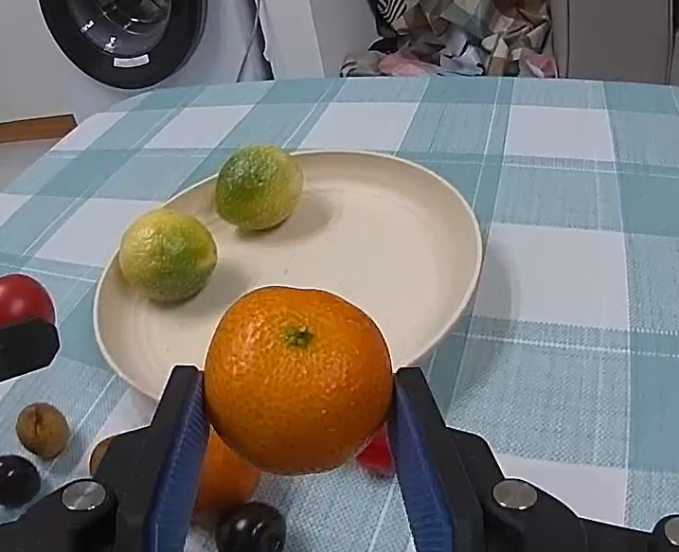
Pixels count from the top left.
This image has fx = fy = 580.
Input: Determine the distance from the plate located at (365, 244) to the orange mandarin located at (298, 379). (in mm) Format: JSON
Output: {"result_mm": 197}
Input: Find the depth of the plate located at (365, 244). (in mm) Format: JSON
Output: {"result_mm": 295}
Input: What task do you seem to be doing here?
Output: I seem to be moving fruit onto the plate.
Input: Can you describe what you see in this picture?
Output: A gripper holds an orange citrus fruit beside a cream plate with two greenish-yellow citrus fruits on it, on a table with a blue and white checked cloth, with other small round items nearby and a front-loading machine and a pile of fabric in the background.
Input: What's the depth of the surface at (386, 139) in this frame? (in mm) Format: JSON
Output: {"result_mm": 384}
